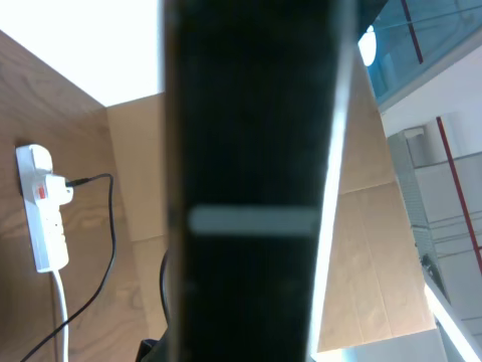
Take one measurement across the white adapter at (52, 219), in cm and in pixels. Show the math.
Real span ≈ 20.6 cm
Opposite edges: (39, 146), (61, 268)
Apparent span = √((61 − 39)² + (268 − 146)²) = 124 px
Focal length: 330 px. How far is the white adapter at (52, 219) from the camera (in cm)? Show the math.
Distance = focal length × real span ÷ apparent span = 330 × 20.6 ÷ 124 = 54.8 cm
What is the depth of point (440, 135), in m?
3.294
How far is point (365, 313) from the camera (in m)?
0.895
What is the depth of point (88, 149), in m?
0.817
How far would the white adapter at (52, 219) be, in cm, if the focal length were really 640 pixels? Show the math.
Distance = focal length × real span ÷ apparent span = 640 × 20.6 ÷ 124 = 106.3 cm
